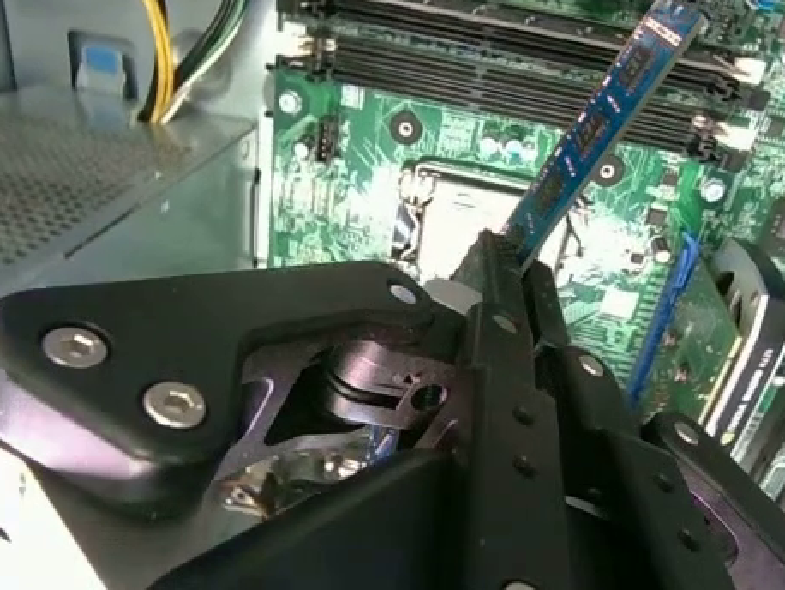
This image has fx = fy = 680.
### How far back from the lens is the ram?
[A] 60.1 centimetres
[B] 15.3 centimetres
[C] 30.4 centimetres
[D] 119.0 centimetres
B

